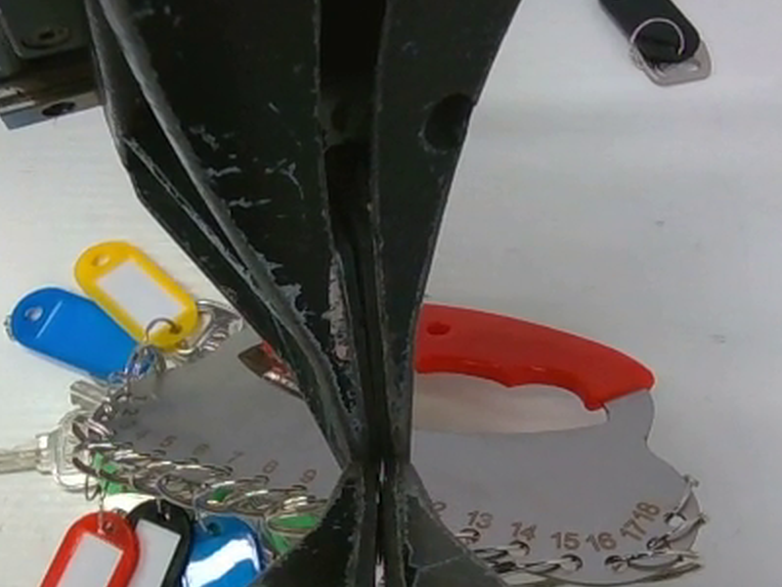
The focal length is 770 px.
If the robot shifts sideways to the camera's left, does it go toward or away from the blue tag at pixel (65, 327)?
Toward.

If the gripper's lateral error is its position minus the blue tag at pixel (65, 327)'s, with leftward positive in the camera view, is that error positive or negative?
Negative.

